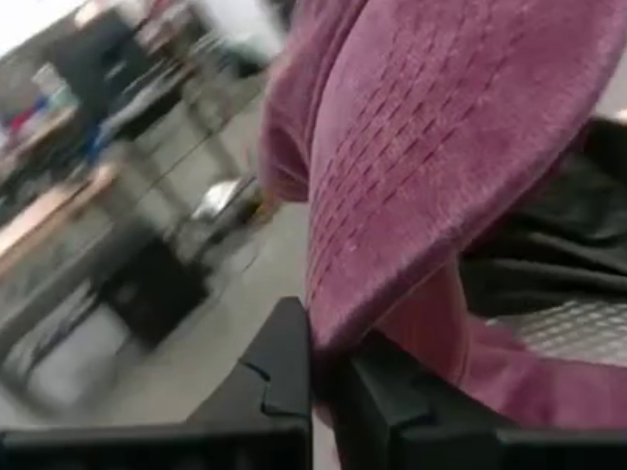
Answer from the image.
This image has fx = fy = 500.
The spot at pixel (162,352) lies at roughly 9 feet from the camera.
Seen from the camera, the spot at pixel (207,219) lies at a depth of 11 feet.
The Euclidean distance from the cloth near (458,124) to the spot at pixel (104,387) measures 10 feet.
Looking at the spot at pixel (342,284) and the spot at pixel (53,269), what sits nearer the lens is the spot at pixel (342,284).
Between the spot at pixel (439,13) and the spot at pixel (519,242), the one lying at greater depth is the spot at pixel (519,242).
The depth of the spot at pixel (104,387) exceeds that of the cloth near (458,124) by 9 feet.
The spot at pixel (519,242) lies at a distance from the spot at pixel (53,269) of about 10 feet.
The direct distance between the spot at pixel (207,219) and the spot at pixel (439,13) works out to 11 feet.
